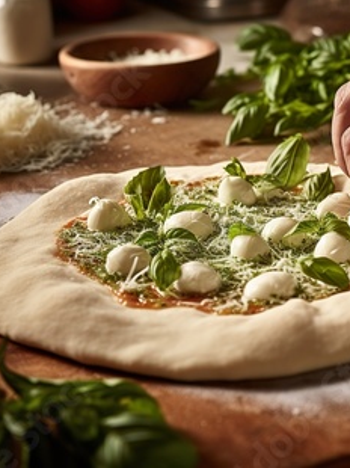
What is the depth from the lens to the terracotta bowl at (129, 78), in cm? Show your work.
Edges: (59, 65), (220, 59)
Real size parallel to the image plane ≈ 13.8 cm
Size in the image = √((220 − 59)² + (65 − 59)²) = 161 px
Focal length ≈ 1000 px
Depth = focal length × real size ÷ size in the image = 1000 × 13.8 ÷ 161 = 85.7 cm
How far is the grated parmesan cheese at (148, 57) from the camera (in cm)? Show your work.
Edges: (109, 56), (187, 56)
Real size parallel to the image plane ≈ 7.1 cm
Size in the image = 187 − 109 = 78 px
Depth = focal length × real size ÷ size in the image = 1000 × 7.1 ÷ 78 = 91.0 cm
